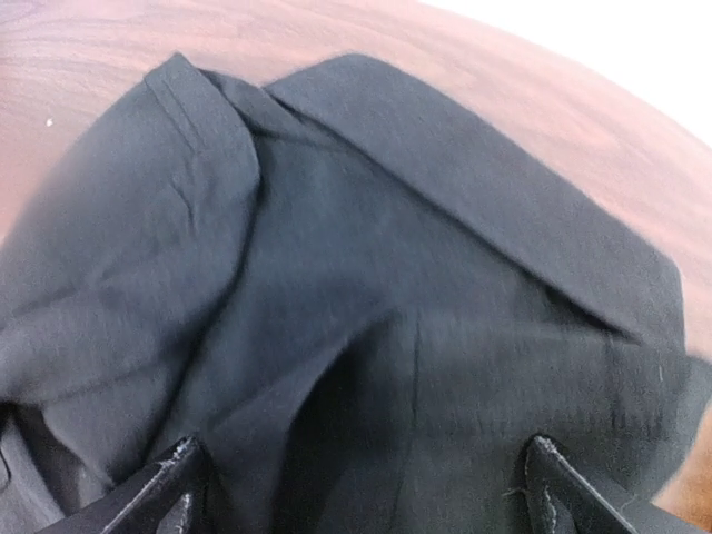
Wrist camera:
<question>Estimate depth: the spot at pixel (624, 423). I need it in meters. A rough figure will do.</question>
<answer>0.09 m</answer>
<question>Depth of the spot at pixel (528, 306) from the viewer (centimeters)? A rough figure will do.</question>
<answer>11 cm</answer>
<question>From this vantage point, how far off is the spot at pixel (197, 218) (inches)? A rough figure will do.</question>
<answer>4 in</answer>
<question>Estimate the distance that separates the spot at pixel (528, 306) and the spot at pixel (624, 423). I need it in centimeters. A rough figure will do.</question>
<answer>5 cm</answer>
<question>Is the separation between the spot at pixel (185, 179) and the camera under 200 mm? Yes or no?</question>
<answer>Yes</answer>
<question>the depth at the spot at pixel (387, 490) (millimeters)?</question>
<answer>90 mm</answer>
